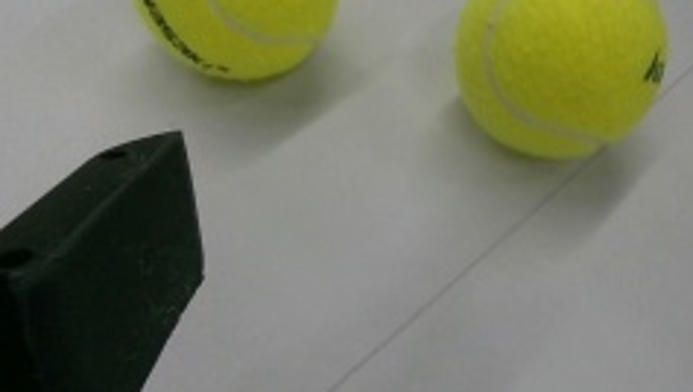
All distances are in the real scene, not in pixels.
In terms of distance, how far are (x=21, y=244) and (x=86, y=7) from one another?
0.206 m

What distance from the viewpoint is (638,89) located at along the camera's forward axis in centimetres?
17.5

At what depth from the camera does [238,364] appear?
16.9 centimetres

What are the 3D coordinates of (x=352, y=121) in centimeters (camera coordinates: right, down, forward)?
(0.3, -2.6, 22.3)

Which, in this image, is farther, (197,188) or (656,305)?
(197,188)

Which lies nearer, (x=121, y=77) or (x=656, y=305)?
(x=656, y=305)

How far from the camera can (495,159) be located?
8.47 inches

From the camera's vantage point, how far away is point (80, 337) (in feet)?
0.235

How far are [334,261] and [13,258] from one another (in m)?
0.123

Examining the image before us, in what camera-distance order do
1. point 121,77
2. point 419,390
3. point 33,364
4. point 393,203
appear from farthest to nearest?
1. point 121,77
2. point 393,203
3. point 419,390
4. point 33,364

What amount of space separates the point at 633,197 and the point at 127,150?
0.562ft

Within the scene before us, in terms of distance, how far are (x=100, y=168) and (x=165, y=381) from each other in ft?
0.305

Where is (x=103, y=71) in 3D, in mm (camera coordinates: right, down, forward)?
(-82, -43, 232)

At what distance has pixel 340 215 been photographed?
0.653 feet

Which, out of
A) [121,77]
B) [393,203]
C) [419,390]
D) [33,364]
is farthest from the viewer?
[121,77]

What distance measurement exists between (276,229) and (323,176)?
0.081ft

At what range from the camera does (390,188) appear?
0.206 m

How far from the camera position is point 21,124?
0.218 meters

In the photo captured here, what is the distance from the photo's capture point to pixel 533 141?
0.625 feet

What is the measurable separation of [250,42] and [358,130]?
4.6 centimetres

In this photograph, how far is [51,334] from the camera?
0.224ft

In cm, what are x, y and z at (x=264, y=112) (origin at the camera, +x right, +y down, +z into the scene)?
(-2.7, -2.8, 22.4)
